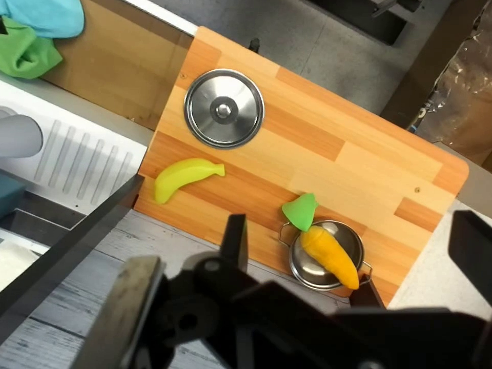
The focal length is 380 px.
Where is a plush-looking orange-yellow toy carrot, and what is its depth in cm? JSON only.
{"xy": [321, 246], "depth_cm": 47.9}
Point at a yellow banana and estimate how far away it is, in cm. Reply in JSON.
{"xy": [187, 170], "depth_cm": 46.9}
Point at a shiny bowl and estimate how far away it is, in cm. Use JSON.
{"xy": [314, 277], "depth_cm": 51.9}
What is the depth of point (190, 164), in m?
0.47
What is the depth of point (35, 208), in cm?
46.0
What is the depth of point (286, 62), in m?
1.07
